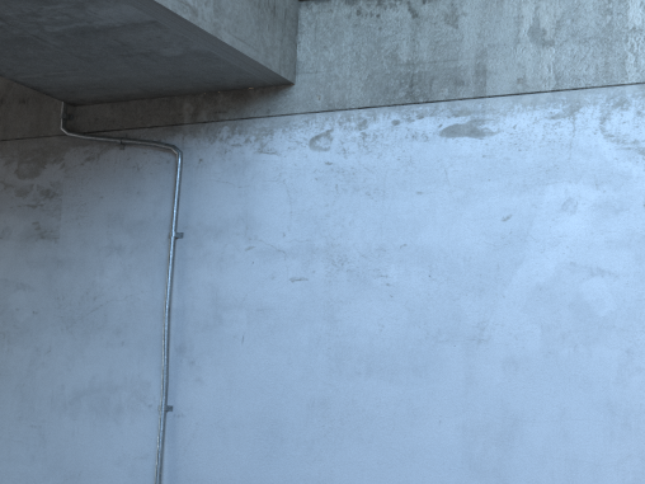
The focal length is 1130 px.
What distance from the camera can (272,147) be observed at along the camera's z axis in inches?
178

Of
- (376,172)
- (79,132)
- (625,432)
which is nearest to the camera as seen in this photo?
(625,432)

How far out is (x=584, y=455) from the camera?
147 inches

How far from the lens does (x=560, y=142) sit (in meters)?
3.95

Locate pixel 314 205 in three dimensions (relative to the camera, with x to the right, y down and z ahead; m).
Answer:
(-0.03, -0.14, 4.39)

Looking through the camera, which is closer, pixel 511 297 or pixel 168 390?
pixel 511 297

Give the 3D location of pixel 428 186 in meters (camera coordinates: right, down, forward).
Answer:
(0.39, -0.21, 4.17)

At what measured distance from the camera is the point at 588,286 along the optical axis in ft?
12.5

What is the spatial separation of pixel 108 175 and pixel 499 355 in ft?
6.30

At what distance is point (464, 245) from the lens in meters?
4.06

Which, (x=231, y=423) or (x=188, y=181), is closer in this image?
(x=231, y=423)

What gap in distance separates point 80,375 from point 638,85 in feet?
8.34

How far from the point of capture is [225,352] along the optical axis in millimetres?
4467

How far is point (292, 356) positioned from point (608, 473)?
4.24 feet

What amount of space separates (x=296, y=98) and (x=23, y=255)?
56.9 inches

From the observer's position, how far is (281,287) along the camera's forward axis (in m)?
4.40

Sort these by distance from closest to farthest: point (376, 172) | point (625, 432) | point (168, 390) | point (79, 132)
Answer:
point (625, 432), point (376, 172), point (168, 390), point (79, 132)

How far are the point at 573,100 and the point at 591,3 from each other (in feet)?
1.18

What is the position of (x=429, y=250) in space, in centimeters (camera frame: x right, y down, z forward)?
(39, 3, 413)

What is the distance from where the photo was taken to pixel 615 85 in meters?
3.90

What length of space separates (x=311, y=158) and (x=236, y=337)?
76 cm

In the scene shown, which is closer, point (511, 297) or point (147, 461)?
point (511, 297)

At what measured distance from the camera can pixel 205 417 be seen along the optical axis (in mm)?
4463
